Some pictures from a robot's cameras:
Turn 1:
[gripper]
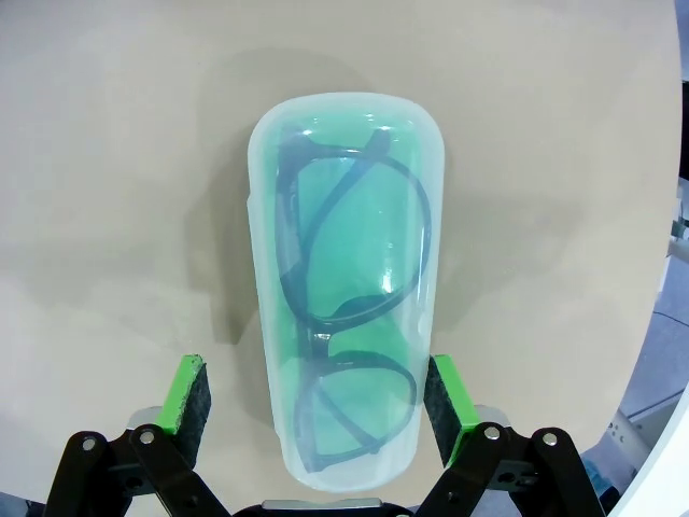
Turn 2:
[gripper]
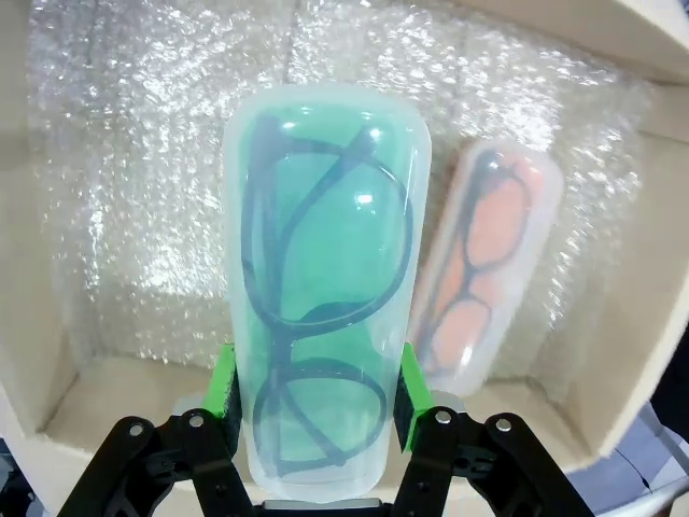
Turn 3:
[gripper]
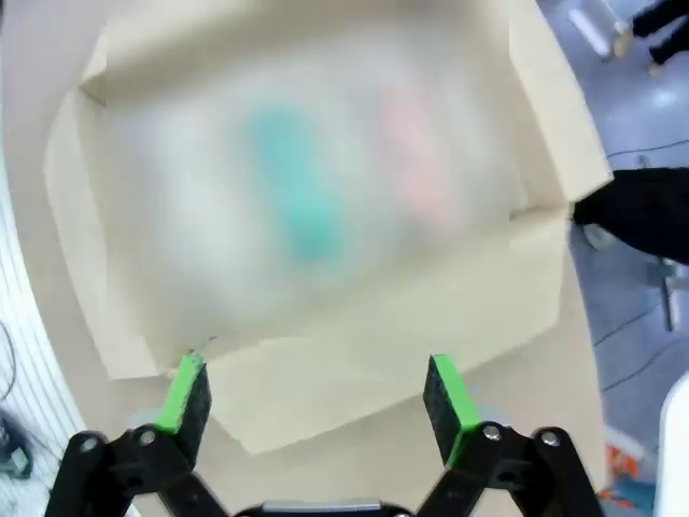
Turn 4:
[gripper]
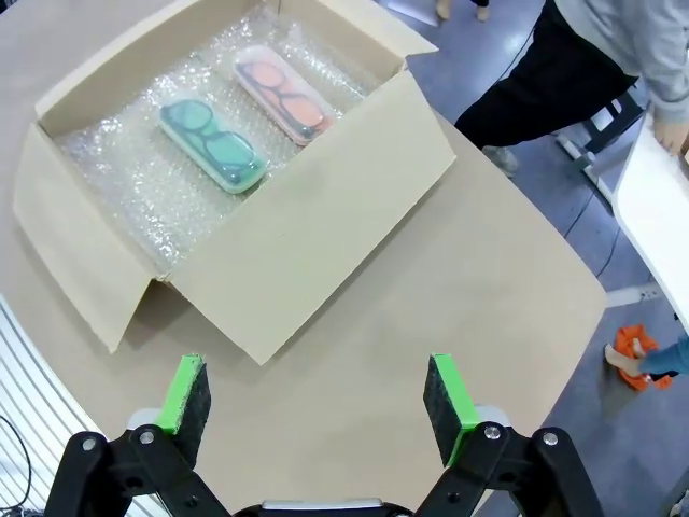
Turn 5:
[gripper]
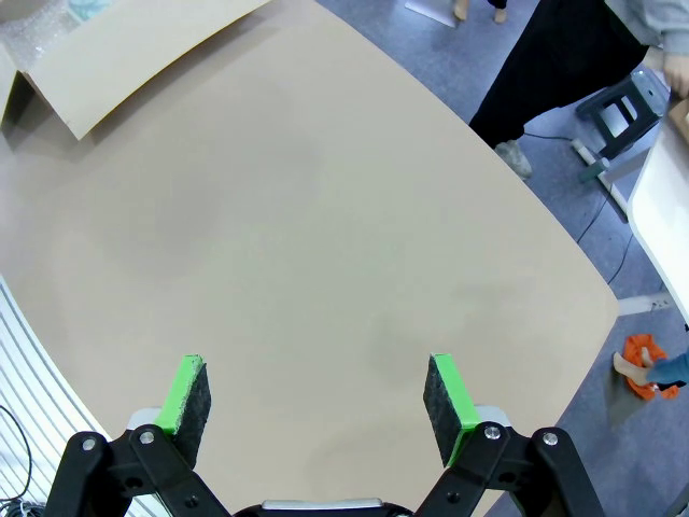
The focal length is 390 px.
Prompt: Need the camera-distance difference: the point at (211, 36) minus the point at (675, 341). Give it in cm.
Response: -112.8cm.

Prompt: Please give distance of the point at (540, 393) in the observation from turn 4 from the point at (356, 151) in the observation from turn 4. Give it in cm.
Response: 38.6cm.

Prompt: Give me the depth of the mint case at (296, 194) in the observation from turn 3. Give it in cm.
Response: 35.5cm.

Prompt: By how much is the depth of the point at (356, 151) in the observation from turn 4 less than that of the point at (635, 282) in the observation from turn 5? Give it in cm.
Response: 119.5cm.

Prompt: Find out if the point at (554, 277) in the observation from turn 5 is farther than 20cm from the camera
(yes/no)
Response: Yes.

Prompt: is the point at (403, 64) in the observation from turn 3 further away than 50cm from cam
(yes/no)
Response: No.

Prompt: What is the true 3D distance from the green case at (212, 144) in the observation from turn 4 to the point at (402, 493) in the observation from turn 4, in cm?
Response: 45.7cm.

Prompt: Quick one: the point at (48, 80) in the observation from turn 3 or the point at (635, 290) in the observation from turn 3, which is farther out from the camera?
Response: The point at (635, 290) in the observation from turn 3.

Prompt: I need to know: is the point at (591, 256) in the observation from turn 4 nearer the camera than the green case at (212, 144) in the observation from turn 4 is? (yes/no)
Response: No.

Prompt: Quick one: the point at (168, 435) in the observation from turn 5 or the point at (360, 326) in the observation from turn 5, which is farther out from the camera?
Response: The point at (360, 326) in the observation from turn 5.

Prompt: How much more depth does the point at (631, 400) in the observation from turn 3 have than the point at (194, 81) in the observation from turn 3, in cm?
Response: 110.0cm.

